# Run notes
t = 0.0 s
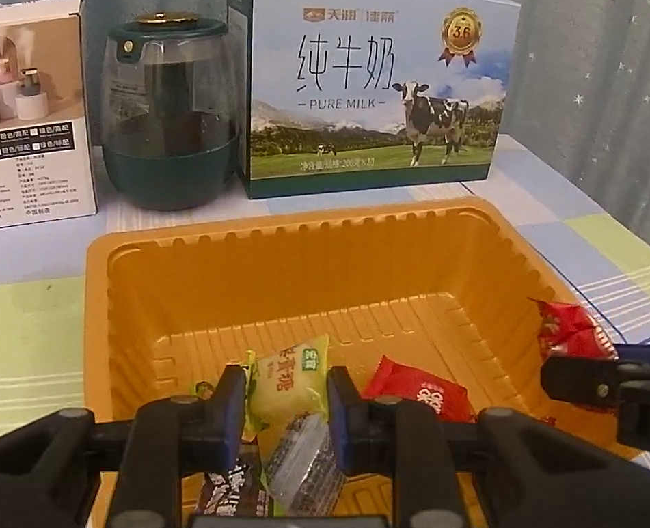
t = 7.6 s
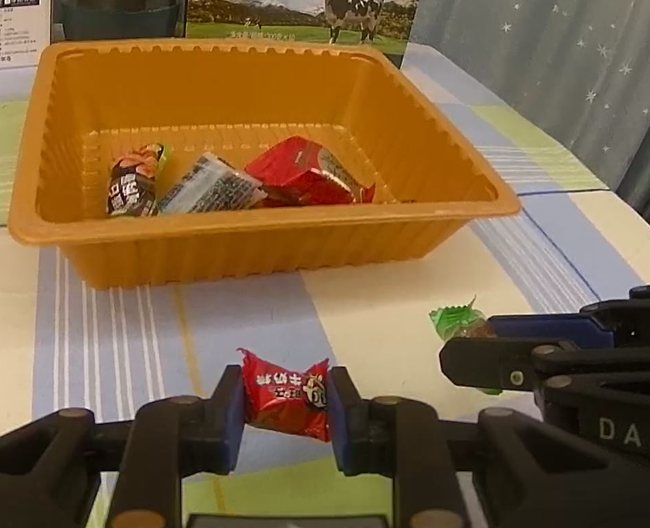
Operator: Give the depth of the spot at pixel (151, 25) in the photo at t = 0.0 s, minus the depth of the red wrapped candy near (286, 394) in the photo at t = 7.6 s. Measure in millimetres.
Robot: 216 mm
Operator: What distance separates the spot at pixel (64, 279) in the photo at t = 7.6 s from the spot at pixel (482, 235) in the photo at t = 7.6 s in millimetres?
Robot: About 281 mm
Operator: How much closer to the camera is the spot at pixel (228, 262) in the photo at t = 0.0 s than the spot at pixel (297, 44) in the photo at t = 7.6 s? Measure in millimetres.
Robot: 77 mm
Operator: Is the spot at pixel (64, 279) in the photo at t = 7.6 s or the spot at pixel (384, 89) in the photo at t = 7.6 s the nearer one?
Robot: The spot at pixel (64, 279) in the photo at t = 7.6 s
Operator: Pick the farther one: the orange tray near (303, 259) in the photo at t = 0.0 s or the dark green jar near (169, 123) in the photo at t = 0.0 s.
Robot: The dark green jar
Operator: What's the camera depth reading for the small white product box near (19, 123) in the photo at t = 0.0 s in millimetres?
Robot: About 348 mm
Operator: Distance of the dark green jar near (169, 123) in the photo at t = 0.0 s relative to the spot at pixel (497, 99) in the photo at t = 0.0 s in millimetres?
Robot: About 331 mm
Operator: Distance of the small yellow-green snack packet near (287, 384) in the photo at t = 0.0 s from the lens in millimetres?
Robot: About 149 mm
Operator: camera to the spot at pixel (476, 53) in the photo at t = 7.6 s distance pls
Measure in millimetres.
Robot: About 854 mm
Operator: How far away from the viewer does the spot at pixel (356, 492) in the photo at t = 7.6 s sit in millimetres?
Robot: About 200 mm
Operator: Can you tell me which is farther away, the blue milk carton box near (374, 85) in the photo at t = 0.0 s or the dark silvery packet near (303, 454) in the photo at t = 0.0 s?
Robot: The blue milk carton box
